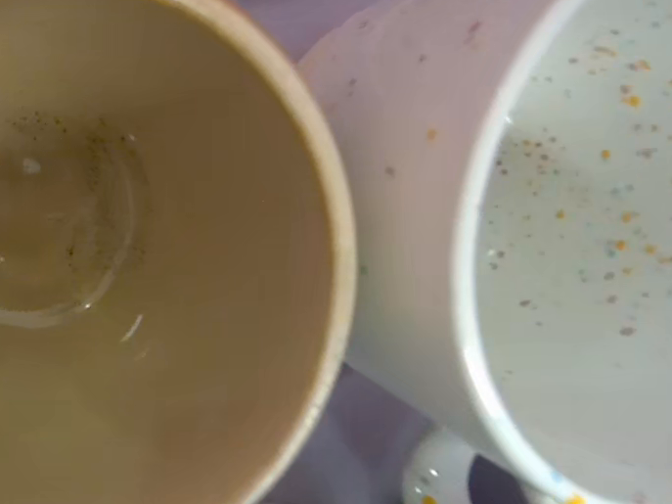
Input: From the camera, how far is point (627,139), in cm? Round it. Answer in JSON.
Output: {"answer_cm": 18}
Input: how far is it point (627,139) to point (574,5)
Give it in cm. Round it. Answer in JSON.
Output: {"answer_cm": 8}
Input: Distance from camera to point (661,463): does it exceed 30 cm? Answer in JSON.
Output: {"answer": false}
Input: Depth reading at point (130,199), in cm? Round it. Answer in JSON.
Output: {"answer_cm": 14}
